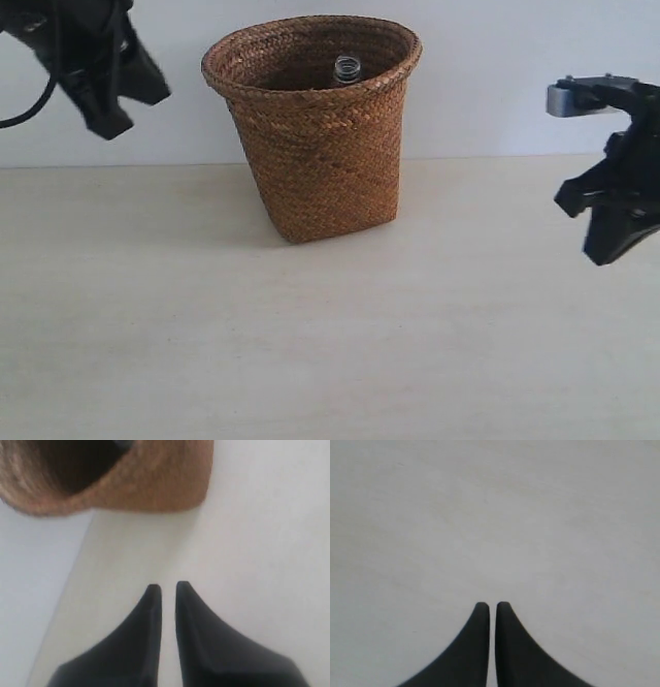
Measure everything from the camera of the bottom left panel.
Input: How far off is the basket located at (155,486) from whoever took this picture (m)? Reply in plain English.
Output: The camera sees the basket located at (155,486) at a depth of 0.261 meters.
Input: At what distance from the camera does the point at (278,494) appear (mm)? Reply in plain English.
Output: Looking through the camera, the point at (278,494) is about 373 millimeters away.
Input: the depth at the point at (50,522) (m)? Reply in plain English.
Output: The camera is separated from the point at (50,522) by 0.442 meters.
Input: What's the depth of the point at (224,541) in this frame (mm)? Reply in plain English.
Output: The z-distance from the camera to the point at (224,541) is 401 millimeters.
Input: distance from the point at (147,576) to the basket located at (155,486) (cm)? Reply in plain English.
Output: distance from the point at (147,576) to the basket located at (155,486) is roughly 22.7 centimeters
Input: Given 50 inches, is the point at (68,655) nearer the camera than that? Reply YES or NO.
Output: YES
